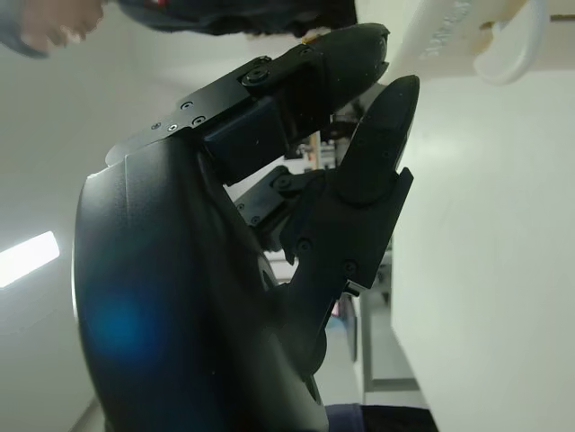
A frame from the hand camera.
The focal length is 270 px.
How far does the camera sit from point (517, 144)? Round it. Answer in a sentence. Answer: It's 26 cm away.
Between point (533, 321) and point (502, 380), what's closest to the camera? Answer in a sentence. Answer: Point (533, 321) sits closer.
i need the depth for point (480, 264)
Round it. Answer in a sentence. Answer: Point (480, 264) sits about 35 cm away.
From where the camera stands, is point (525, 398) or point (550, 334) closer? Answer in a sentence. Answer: Point (550, 334) is nearer.
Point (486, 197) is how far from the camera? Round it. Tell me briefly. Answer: Estimated at 32 cm.
